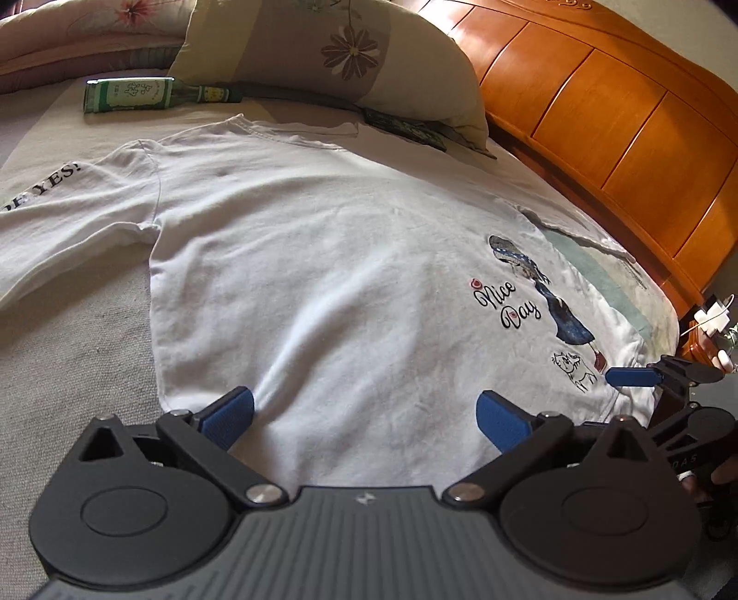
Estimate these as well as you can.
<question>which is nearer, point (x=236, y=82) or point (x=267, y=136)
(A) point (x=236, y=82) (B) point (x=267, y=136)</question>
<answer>B</answer>
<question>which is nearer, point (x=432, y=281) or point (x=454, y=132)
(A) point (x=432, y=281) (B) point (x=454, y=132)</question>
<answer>A</answer>
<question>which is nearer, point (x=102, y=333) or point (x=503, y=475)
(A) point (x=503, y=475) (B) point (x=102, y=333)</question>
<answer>A</answer>
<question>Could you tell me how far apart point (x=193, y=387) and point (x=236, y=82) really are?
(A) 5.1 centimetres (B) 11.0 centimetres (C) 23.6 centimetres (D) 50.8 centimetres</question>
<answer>D</answer>
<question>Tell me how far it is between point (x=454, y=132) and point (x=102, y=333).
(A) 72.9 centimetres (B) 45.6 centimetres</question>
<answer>A</answer>
